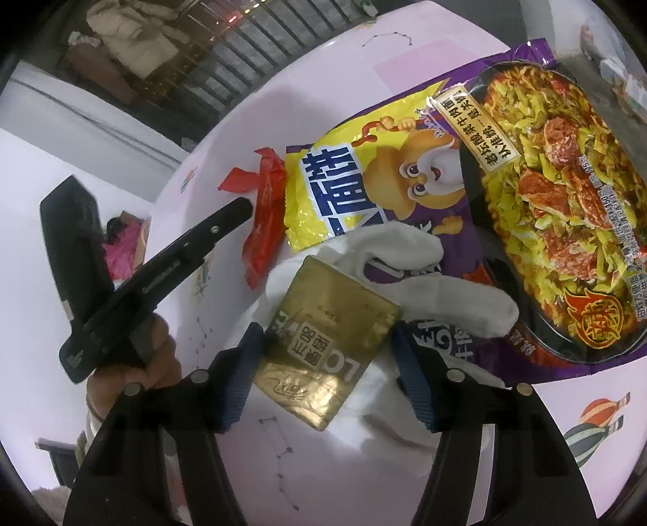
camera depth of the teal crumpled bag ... teal crumpled bag not visible
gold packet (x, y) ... 324,344
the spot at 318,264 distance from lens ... 11.4 cm
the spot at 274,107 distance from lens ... 27.1 cm
